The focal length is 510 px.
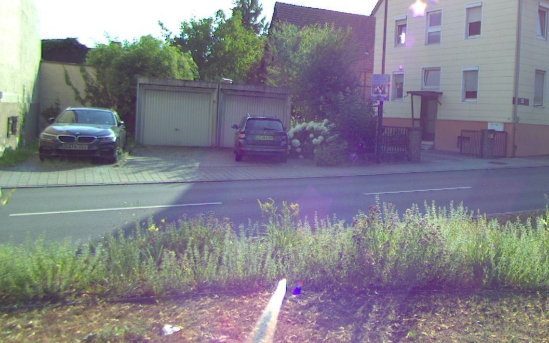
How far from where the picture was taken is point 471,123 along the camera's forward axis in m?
21.9

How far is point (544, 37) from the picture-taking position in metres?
21.0

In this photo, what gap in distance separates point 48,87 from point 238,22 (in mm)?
29994

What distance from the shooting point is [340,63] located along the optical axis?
20.1 metres

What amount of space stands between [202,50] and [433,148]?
76.6 feet

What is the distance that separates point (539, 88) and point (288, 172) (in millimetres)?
14060

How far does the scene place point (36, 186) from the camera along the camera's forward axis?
11.3 meters

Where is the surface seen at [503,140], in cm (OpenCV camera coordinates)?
(967, -120, 2037)

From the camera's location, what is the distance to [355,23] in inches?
1533

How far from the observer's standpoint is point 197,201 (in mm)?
9173

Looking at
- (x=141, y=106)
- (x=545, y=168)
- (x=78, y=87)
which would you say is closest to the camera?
(x=545, y=168)

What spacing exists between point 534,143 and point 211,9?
28.7 meters

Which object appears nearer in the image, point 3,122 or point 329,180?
point 329,180

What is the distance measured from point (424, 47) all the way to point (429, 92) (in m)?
2.17

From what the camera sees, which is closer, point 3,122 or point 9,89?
point 3,122

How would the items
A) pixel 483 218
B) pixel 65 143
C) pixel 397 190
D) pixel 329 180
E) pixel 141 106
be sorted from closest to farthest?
pixel 483 218 < pixel 397 190 < pixel 329 180 < pixel 65 143 < pixel 141 106

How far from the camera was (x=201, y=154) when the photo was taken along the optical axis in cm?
1720

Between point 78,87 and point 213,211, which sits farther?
point 78,87

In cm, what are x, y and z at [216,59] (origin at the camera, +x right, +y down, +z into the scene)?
(-428, -821, 3993)

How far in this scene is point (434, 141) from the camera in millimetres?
23852

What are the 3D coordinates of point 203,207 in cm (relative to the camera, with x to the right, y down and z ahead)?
(-109, 54, 862)

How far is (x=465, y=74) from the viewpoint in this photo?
22184 mm

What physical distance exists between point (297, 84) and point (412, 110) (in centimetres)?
790
